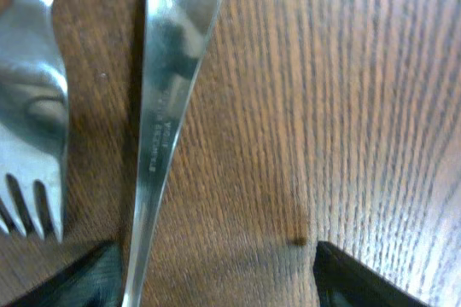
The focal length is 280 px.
With respect to the gripper tips, the lateral displacement of the fork near 5,79 is two inches to the left.
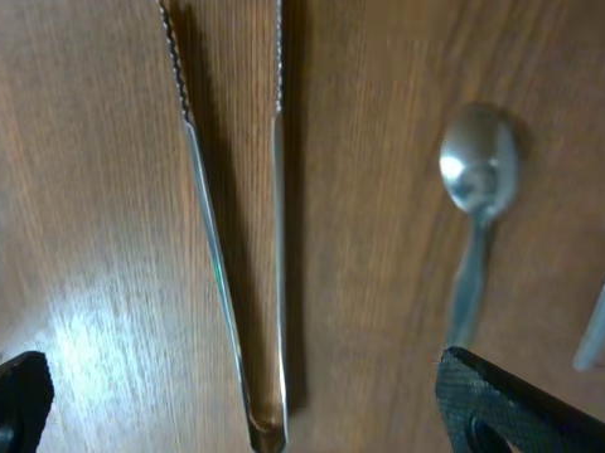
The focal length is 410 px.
With respect to the gripper tips, the lateral displacement of the spoon handle near 470,277 is four inches to the right.
